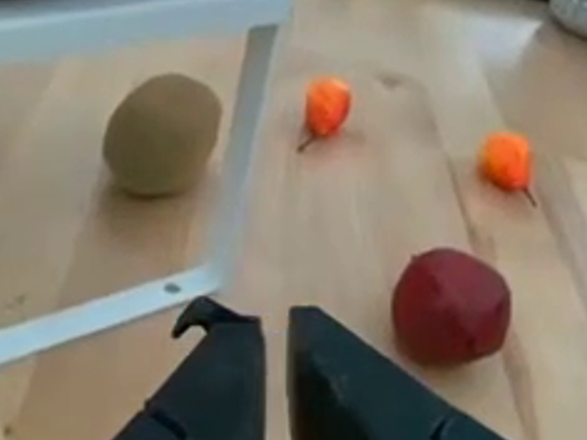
1. How wide should I open the fingers to get around the dark red ball-shaped toy fruit at (x=451, y=294) in inches? A rough figure will do. Number only.
2
2. Would a ruler show the olive-brown oval toy fruit at (x=157, y=145) as wider than 0.88 in?
Yes
3. Is the dark red ball-shaped toy fruit at (x=451, y=294) or is the olive-brown oval toy fruit at (x=157, y=145) the farther one from the camera?
olive-brown oval toy fruit
